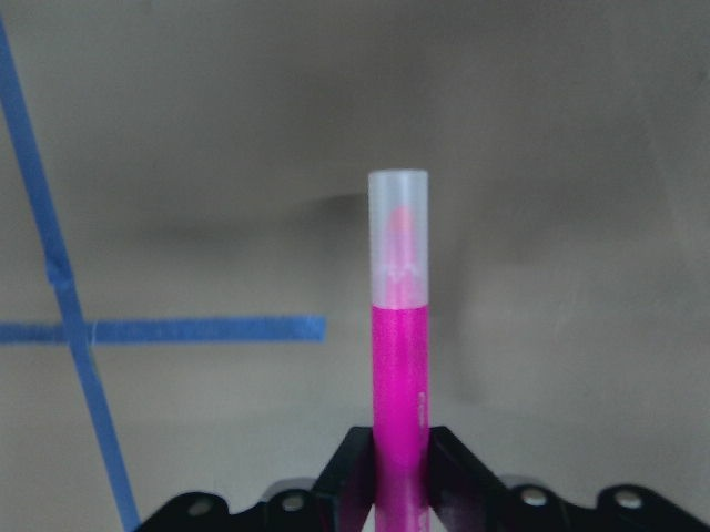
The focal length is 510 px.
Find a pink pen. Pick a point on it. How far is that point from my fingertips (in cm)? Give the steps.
Where the fingertips would meet: at (397, 452), depth ≈ 16.0 cm
Pink pen: at (397, 191), depth ≈ 14.0 cm
Forward = object depth - fingertip depth = 14.0 - 16.0 = -2.0 cm
Right of the fingertips ≈ -0.2 cm
Down from the fingertips ≈ -7.8 cm
Straight-line distance = sqrt(forward^2 + right^2 + down^2) = sqrt((-2.0)^2 + (-0.2)^2 + (-7.8)^2) = 8.1 cm
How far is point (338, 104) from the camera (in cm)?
15.7
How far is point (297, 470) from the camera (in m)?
0.20
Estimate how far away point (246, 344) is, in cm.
19.1
